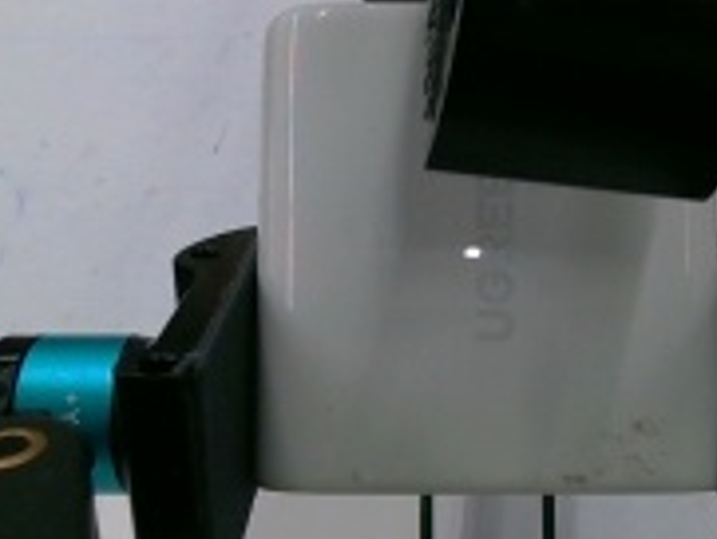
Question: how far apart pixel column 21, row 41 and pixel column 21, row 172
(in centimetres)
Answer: roughly 9 cm

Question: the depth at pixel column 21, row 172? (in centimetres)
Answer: 33 cm.

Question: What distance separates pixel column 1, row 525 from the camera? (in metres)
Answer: 0.06 m from the camera.

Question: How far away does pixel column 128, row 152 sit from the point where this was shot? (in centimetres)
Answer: 33 cm, roughly.

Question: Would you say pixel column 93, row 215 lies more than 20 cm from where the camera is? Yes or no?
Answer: yes

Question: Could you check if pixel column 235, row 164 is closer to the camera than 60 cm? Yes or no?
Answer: yes

